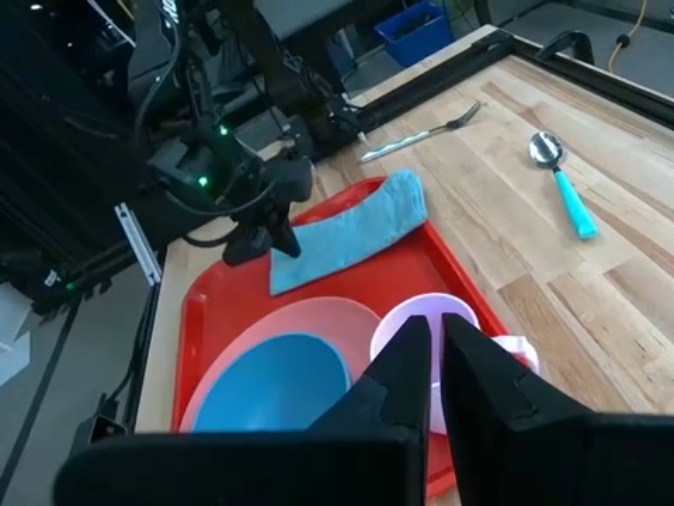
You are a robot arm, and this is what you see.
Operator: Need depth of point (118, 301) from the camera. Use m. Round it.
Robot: It's 2.60 m away.
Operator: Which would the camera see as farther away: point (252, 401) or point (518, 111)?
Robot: Point (518, 111) is more distant.
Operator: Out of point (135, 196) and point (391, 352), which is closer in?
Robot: Point (391, 352) is the nearer one.
